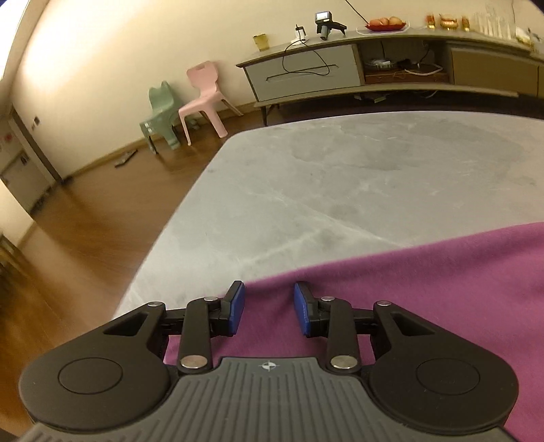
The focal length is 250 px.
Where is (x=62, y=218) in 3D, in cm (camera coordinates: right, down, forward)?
(-219.6, -12.4, 205.9)

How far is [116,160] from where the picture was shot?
2403mm

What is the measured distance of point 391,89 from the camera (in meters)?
1.051

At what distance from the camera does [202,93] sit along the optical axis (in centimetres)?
169.9

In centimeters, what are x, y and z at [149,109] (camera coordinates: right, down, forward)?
(-109.7, -109.8, 197.7)

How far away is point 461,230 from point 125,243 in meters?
1.373

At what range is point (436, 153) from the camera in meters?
0.225

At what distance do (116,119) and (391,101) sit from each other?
2.503 m

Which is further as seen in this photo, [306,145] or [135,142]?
[135,142]

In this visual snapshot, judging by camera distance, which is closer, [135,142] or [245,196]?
[245,196]

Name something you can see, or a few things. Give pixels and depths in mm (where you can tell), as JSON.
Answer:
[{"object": "grey table", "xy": [340, 190], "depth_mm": 237}, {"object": "purple garment", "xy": [425, 289]}]

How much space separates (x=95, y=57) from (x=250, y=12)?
1.588 meters

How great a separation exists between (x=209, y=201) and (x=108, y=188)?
212.3 centimetres

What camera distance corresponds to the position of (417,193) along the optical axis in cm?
20.3

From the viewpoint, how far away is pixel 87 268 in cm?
119.1

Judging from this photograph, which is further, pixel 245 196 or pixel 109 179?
pixel 109 179

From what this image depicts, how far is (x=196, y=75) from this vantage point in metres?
1.607

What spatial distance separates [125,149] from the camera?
243.5 cm
